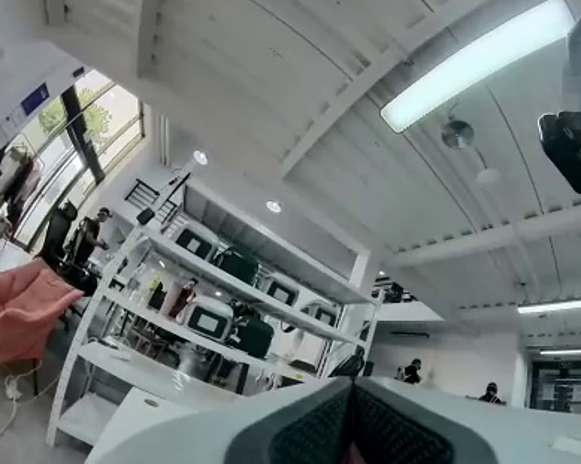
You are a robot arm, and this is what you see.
- Compute the depth of point (x=190, y=230) in camera coordinates.
A: 1.63 m
B: 3.12 m
C: 5.98 m
D: 11.45 m
- A: 1.63 m
- In this picture, how far from the camera is point (x=527, y=349)?
A: 5.49 m
B: 2.87 m
- B: 2.87 m
- What is the distance between the camera and point (x=396, y=233)?
A: 4.78 m
B: 1.42 m
C: 8.78 m
D: 2.60 m
- D: 2.60 m
- In terms of distance from the camera, does point (x=235, y=251) exceed point (x=236, y=126)?
A: Yes
B: No
- B: No
